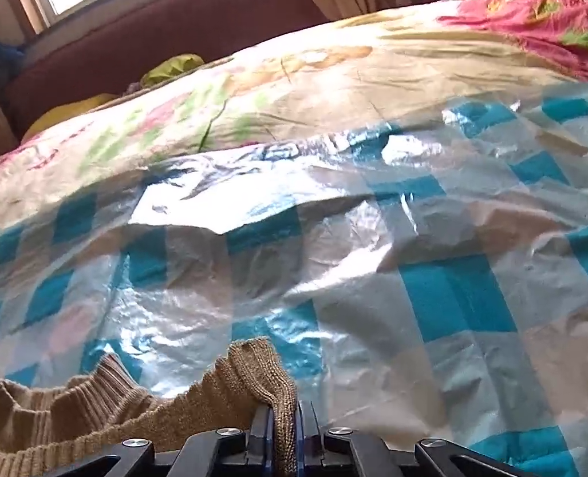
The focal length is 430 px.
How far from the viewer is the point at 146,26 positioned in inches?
68.73

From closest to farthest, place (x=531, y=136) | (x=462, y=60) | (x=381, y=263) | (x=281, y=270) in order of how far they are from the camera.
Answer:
1. (x=381, y=263)
2. (x=281, y=270)
3. (x=531, y=136)
4. (x=462, y=60)

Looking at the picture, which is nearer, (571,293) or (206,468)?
(206,468)

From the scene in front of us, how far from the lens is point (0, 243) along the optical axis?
17.28 inches

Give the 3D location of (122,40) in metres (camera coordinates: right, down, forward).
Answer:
(-0.795, -0.972, 1.767)

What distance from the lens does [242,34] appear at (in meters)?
1.75

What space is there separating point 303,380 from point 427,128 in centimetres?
28.6

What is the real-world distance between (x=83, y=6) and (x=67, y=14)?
12.5cm

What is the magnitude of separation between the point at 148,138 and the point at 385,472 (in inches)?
25.27

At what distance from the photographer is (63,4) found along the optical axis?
74.44 inches

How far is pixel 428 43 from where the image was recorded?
0.65m

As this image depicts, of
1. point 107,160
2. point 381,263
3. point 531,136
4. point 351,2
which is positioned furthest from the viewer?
point 351,2

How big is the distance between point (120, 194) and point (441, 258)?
1.113 ft

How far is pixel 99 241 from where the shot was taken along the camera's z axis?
37.7 centimetres

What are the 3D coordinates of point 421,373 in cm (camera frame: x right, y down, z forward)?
(6.1, 6.3, 18.9)

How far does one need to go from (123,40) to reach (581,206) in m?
2.04

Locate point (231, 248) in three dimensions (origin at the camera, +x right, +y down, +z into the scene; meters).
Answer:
(-0.044, 0.007, 0.303)

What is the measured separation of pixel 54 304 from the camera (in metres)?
0.33

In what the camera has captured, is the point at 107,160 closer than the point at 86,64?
Yes

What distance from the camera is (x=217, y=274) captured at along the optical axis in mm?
294

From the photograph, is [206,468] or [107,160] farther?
[107,160]

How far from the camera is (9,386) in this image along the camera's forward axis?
9.47 inches

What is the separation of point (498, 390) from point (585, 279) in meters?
0.09
